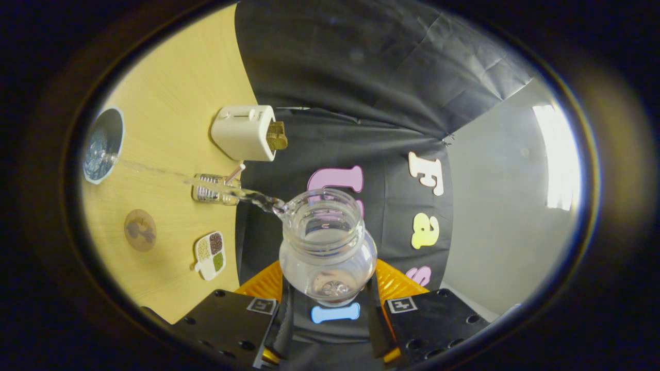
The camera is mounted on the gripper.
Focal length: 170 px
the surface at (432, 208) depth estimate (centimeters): 94.2
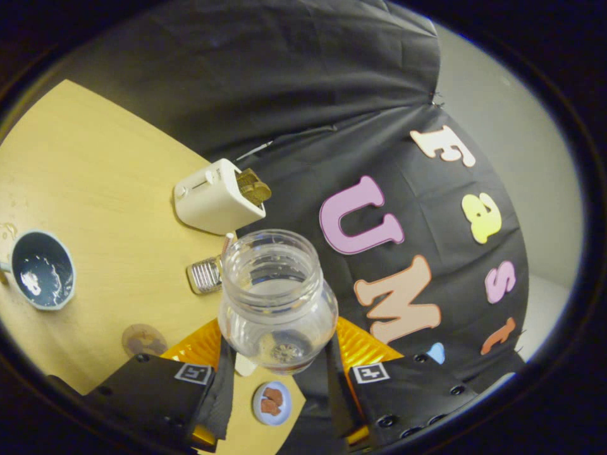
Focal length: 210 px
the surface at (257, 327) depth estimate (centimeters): 8.4
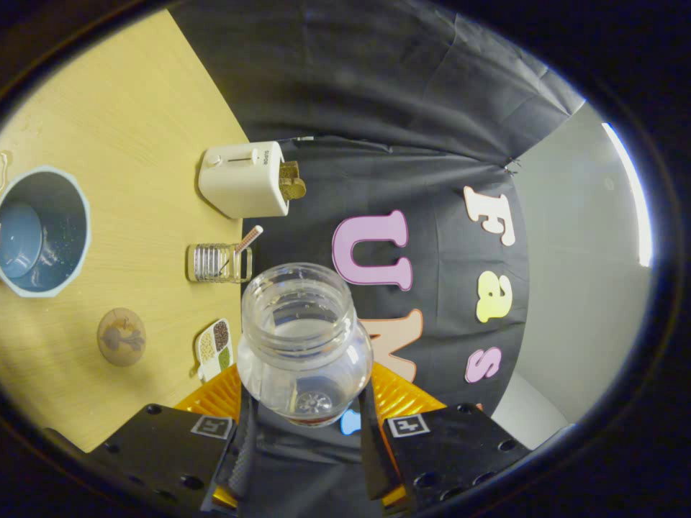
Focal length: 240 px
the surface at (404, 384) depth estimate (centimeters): 10.3
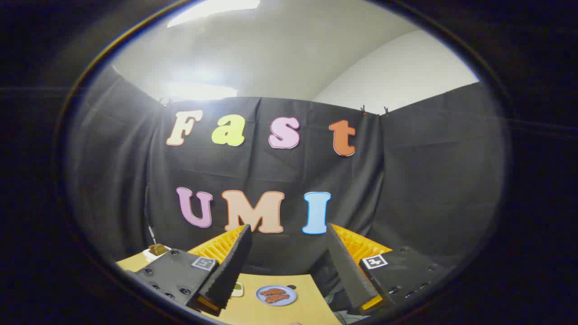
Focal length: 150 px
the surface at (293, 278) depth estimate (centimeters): 63.6
